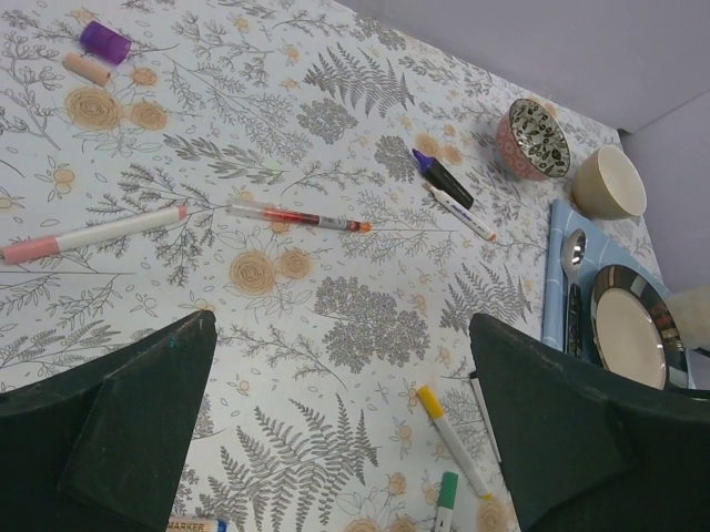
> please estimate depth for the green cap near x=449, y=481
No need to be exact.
~39 centimeters.
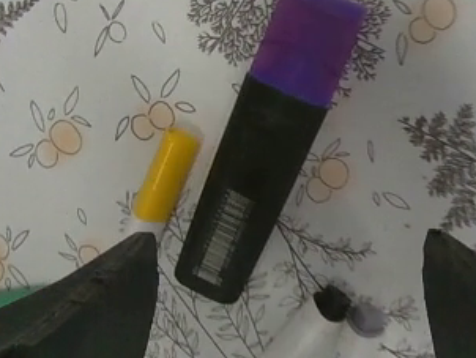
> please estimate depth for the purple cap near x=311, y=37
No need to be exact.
~18 centimeters.
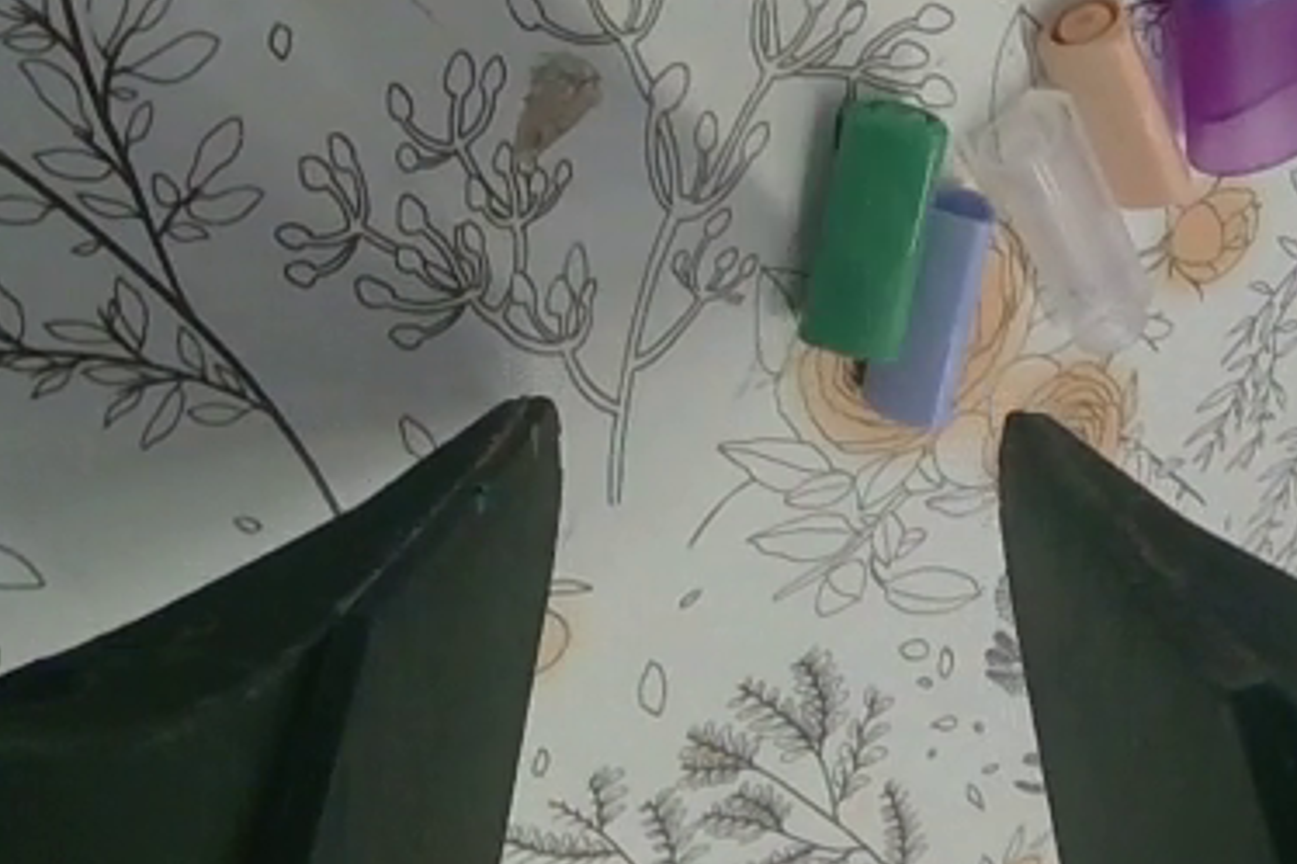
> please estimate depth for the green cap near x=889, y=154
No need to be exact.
~16 centimeters.
